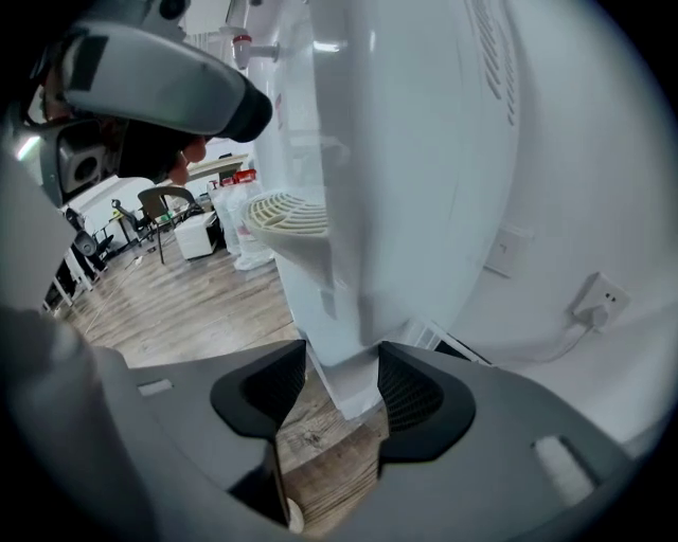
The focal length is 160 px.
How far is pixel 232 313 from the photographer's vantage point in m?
0.584

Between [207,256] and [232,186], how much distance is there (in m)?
0.601

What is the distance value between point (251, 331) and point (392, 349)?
586 millimetres

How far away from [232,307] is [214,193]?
77.9cm

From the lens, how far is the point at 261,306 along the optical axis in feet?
2.027

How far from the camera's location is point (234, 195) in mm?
723

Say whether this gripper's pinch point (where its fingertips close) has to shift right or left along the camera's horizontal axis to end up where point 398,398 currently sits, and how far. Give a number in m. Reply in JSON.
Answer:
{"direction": "right", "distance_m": 0.039}

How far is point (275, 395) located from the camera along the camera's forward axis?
0.066 metres

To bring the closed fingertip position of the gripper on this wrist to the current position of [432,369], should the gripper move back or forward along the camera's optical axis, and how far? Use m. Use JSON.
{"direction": "back", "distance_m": 0.050}

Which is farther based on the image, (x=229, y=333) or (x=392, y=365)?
(x=229, y=333)

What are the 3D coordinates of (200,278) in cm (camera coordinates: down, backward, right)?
(8.6, -80.4, -85.0)

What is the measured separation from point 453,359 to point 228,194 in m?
1.166

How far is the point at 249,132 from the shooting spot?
4.7cm

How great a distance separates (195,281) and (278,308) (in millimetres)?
671

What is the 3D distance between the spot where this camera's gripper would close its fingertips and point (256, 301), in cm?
64.9

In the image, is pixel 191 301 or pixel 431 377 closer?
pixel 431 377

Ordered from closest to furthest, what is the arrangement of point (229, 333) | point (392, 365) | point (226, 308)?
point (392, 365) → point (229, 333) → point (226, 308)

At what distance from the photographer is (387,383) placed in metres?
0.080

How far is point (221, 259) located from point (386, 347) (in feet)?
4.046

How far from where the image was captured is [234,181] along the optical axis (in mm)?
712

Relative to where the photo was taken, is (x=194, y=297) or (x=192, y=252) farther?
(x=192, y=252)

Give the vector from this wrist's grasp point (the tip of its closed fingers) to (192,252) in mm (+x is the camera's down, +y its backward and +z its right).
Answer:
(-149, -861, -1112)

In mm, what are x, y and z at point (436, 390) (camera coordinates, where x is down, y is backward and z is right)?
(49, -47, 38)

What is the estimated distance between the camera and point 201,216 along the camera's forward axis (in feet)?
3.590

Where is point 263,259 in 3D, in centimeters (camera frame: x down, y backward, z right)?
(-3.0, -87.6, -43.8)

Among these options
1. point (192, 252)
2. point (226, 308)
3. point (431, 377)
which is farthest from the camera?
point (192, 252)

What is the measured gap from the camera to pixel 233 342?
0.473 metres
